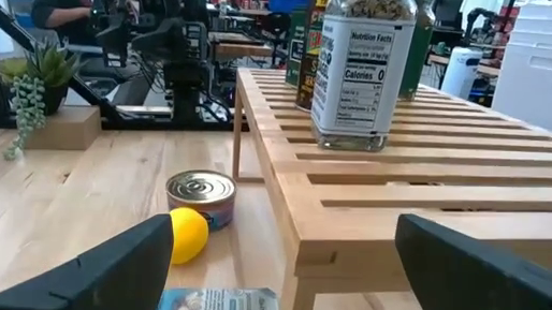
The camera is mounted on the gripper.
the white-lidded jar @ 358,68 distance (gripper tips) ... 0.124m
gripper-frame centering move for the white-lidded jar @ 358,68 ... 0.047m right, 0.043m up
